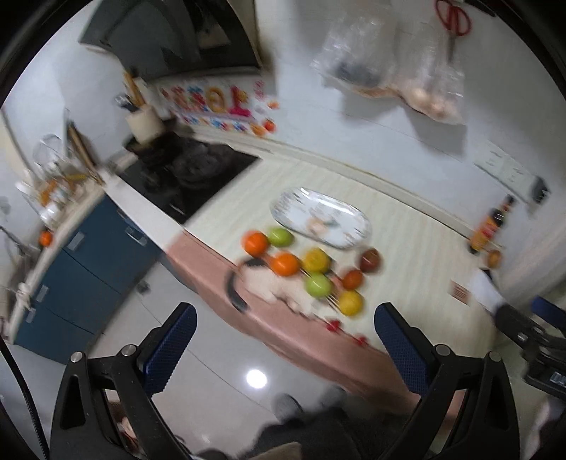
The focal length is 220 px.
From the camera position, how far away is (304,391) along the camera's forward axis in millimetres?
968

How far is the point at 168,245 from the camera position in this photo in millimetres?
591

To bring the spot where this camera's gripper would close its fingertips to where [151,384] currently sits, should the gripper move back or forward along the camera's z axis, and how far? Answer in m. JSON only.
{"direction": "back", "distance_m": 0.072}

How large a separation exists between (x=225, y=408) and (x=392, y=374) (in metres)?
1.00

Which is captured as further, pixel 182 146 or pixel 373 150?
pixel 182 146

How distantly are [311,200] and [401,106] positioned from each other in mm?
393

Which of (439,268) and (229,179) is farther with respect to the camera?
(229,179)

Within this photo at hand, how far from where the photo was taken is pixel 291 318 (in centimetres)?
46.3

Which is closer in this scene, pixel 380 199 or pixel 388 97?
pixel 388 97

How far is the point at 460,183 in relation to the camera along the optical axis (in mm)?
476

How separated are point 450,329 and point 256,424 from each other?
106.0 cm

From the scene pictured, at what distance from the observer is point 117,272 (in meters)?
1.11

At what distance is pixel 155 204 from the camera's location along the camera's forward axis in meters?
0.70

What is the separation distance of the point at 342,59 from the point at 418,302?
1.978 ft

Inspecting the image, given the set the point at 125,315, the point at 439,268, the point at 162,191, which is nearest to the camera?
the point at 439,268

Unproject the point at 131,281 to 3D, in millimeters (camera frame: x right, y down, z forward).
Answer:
(-1097, 293, 1256)

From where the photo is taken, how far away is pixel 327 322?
0.44 metres

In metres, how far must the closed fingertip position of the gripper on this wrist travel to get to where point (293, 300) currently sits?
0.37

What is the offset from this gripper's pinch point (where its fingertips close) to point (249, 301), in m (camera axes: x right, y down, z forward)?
(-0.083, 0.107, 0.360)

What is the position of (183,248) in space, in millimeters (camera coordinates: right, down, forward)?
(-293, 22, 584)

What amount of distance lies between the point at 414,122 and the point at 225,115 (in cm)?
75.3

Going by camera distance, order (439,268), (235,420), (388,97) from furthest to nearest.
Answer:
(235,420) → (439,268) → (388,97)

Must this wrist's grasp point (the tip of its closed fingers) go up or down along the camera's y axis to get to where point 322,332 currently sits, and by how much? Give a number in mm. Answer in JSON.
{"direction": "down", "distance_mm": 167}

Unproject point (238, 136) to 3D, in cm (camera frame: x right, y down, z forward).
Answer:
(-20.6, -46.3, 87.1)

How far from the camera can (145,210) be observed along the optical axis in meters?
0.69

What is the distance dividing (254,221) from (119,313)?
1.41 m

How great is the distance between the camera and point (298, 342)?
43.2 centimetres
